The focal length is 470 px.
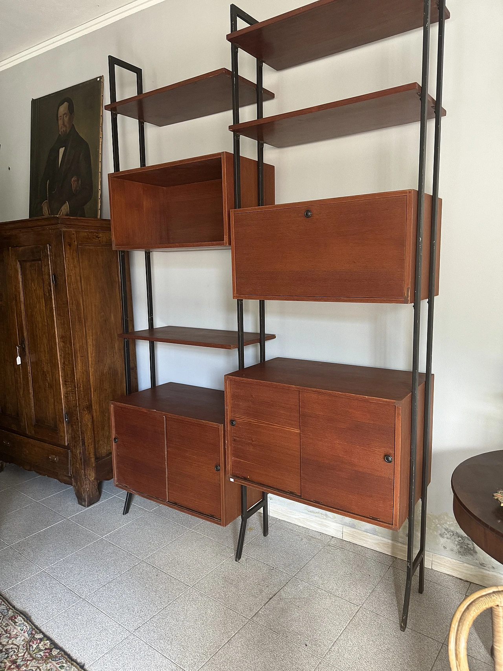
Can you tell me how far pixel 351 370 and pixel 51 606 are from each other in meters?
1.59

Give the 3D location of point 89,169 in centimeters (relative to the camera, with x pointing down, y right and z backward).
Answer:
(-109, -106, -309)

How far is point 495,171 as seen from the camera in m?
1.80

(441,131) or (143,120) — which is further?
(143,120)

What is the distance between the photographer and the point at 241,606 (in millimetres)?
1909

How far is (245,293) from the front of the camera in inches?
78.6

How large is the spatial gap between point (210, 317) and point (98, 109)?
5.09 feet

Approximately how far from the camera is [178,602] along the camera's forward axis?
193cm

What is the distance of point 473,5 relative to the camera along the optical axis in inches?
69.6

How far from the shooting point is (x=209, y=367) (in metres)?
2.72

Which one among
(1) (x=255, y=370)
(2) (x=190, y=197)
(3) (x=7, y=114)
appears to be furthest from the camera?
(3) (x=7, y=114)

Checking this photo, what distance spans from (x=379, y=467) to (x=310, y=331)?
802mm

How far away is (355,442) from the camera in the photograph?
1.76 metres

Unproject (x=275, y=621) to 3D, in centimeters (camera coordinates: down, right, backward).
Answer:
(111, 9, -183)

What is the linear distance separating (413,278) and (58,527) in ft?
7.24

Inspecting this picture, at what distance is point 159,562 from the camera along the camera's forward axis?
221cm

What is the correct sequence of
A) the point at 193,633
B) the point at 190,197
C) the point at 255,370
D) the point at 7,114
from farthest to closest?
the point at 7,114 → the point at 190,197 → the point at 255,370 → the point at 193,633

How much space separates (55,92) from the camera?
322cm

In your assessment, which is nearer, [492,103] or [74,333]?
[492,103]

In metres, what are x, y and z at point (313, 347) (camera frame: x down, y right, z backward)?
(0.06, 0.31, -2.32)

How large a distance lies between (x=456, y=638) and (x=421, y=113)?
150cm

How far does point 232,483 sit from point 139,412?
59cm

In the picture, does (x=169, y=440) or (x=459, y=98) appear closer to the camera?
(x=459, y=98)
